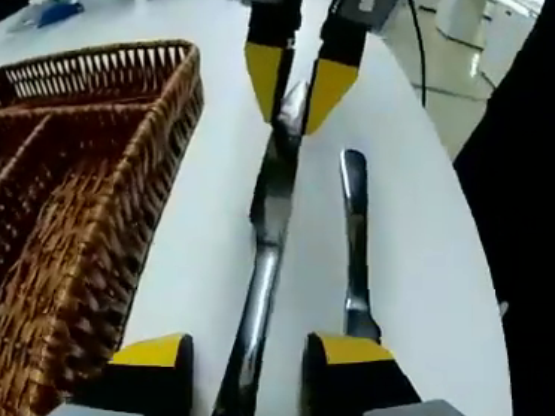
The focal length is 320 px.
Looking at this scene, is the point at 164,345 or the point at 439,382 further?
the point at 439,382

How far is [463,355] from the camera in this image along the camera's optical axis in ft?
0.422

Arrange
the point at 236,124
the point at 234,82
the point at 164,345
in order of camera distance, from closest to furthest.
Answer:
the point at 164,345
the point at 236,124
the point at 234,82

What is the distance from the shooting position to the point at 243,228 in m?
0.170

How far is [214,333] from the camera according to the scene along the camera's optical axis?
13.2 centimetres

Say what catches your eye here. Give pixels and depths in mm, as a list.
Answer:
- wicker basket [123,194]: 128 mm

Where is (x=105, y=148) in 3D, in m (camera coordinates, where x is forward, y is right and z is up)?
(0.184, -0.113, 0.040)

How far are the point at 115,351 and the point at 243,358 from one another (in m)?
0.059

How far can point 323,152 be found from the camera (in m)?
0.215

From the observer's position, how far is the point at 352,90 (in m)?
0.277

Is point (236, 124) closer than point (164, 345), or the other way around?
point (164, 345)

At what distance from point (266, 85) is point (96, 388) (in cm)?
15.1

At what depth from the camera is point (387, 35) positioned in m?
2.416

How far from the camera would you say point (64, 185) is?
17.5 centimetres

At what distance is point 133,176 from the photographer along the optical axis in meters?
0.135

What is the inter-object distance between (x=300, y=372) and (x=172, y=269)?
8.0 cm

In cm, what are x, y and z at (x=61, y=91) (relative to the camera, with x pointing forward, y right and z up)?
(24.7, -21.3, 11.8)

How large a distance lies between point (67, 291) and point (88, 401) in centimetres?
4.4
